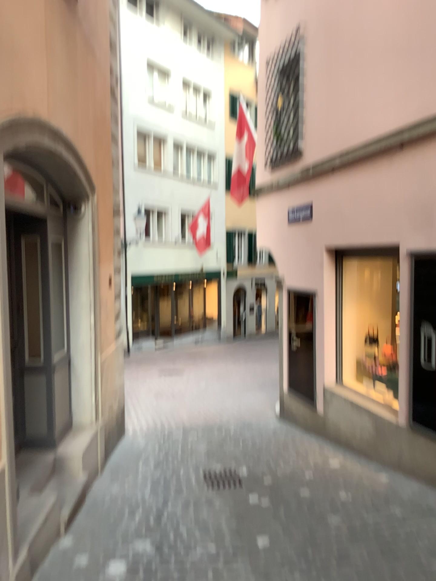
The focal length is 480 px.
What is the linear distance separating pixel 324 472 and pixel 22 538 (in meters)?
3.08

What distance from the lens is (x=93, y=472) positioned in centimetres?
463

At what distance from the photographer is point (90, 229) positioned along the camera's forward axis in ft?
16.1

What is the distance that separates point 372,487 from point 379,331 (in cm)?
149

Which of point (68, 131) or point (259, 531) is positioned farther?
point (68, 131)

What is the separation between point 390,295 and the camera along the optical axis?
4750 millimetres

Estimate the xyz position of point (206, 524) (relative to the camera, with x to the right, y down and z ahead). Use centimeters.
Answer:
(-10, 187, 384)

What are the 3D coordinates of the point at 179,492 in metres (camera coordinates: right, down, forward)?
(-0.37, 1.91, 4.53)

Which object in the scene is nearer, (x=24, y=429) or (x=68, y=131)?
(x=68, y=131)

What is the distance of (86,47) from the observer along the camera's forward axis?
4.45 metres

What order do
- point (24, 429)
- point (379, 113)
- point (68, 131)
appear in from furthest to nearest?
1. point (379, 113)
2. point (24, 429)
3. point (68, 131)

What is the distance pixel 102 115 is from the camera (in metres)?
4.95

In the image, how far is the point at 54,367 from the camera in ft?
14.4

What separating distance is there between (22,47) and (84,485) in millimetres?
3538

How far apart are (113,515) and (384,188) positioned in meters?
3.84

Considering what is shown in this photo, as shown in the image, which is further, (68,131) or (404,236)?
(404,236)

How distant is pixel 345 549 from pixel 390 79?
400 cm

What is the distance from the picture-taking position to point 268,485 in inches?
185

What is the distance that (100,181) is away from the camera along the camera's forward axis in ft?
16.2

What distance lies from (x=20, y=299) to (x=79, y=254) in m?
0.85

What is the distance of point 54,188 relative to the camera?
435 cm

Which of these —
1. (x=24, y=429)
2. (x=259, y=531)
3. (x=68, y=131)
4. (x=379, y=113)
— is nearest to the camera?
(x=259, y=531)

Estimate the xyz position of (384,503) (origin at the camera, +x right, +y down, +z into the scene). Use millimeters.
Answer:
(1408, 1838, 4125)
